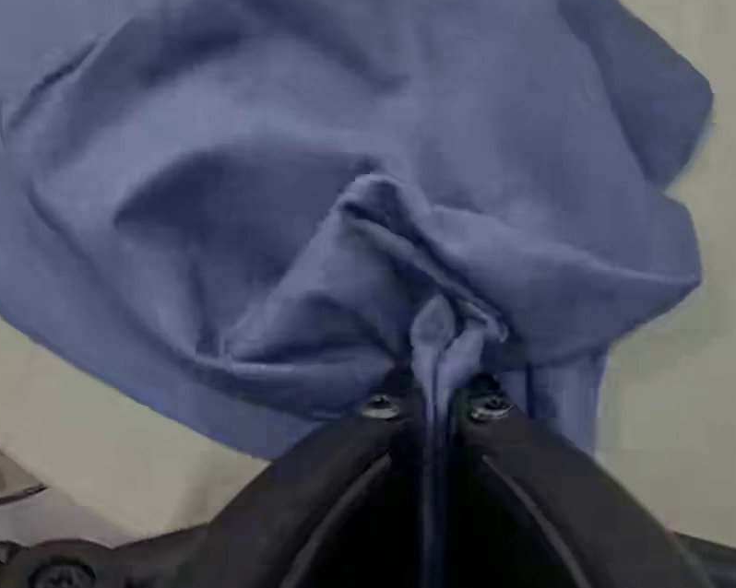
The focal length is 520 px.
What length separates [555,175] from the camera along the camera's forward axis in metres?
0.120

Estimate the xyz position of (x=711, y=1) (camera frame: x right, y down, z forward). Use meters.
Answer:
(0.121, -0.097, 0.135)

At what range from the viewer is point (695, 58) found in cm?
12.8

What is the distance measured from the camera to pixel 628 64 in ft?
0.403

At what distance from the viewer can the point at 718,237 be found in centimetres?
11.7

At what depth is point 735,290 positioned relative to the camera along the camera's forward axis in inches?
4.44

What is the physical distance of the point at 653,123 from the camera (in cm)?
12.0

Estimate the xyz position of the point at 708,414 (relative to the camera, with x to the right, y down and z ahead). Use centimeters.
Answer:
(8.1, 3.5, 11.0)

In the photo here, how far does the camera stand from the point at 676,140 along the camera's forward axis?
0.393ft

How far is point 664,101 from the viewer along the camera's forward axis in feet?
0.394

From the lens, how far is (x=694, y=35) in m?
0.132
